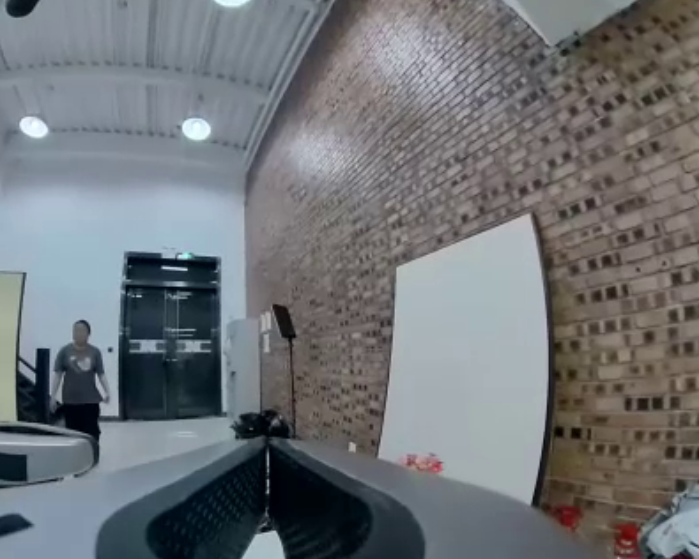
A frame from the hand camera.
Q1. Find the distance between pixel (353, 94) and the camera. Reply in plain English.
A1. Somewhere near 246 centimetres.

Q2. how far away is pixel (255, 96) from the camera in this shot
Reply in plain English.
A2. Around 414 centimetres.

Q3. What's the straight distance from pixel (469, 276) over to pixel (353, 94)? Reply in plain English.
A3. I'd say 215 centimetres.

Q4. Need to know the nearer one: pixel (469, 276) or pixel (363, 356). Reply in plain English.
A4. I'd say pixel (469, 276).

